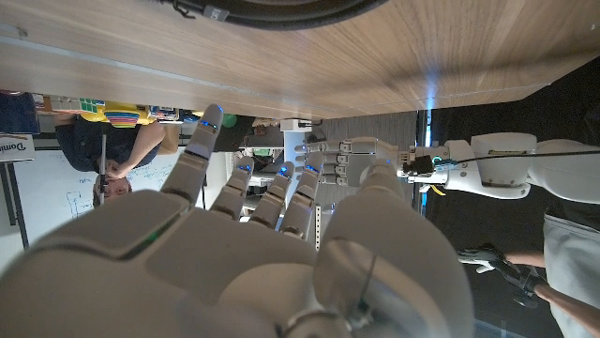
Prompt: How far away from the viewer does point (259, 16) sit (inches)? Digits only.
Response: 4.7

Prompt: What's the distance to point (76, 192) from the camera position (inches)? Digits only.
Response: 56.2

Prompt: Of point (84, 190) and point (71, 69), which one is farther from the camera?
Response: point (84, 190)

